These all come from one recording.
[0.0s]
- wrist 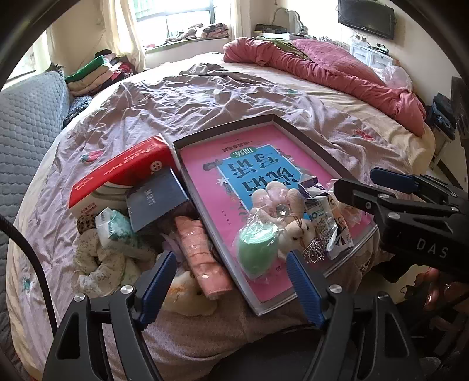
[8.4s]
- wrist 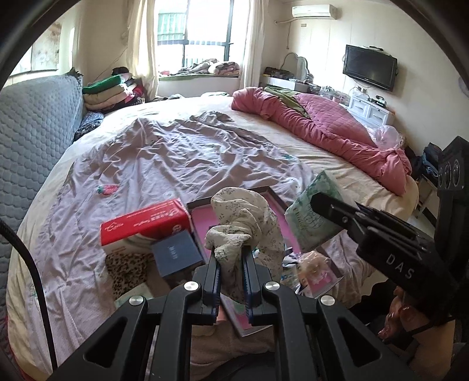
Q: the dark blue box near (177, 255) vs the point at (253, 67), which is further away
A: point at (253, 67)
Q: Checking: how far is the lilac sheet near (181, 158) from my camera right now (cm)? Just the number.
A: 62.1
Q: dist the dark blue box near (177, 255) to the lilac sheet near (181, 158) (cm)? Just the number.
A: 43.3
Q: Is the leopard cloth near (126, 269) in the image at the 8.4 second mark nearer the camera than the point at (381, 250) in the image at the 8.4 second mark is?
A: no
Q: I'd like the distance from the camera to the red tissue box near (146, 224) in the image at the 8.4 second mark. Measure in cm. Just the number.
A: 29.7
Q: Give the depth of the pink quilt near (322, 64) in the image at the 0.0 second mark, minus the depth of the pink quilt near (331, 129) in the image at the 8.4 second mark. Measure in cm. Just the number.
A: -19.4
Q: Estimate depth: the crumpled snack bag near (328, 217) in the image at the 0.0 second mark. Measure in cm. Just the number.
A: 18.9
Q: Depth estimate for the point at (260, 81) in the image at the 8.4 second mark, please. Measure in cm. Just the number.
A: 274.4
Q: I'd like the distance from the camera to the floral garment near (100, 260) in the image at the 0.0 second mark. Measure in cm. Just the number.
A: 18.3
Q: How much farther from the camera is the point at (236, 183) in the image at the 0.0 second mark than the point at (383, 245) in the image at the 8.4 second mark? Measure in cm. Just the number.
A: 20.2
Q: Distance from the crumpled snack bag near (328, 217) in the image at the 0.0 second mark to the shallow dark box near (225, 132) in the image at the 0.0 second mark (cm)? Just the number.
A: 25.2
